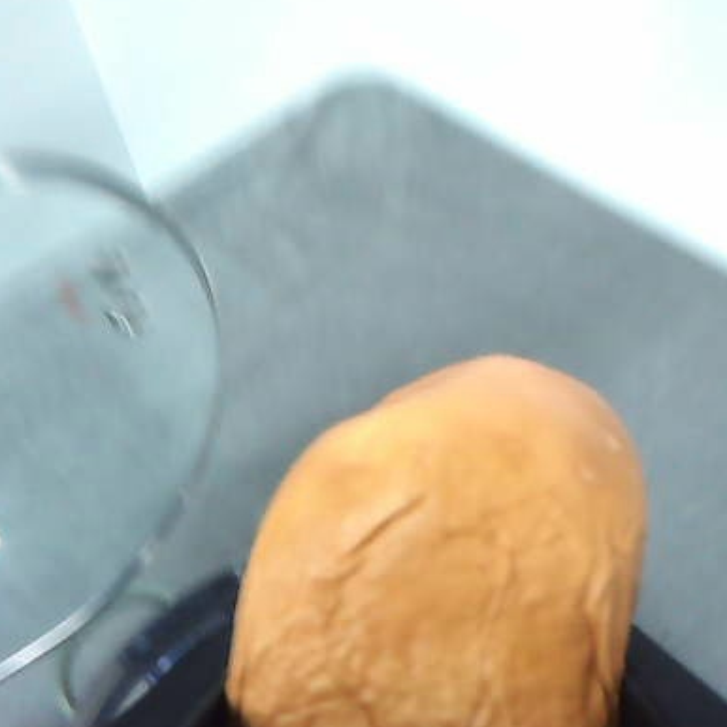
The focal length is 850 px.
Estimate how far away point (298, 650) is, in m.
0.084
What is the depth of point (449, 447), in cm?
8.8
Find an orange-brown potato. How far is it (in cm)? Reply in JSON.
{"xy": [436, 603], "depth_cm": 8.4}
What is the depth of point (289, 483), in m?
0.092
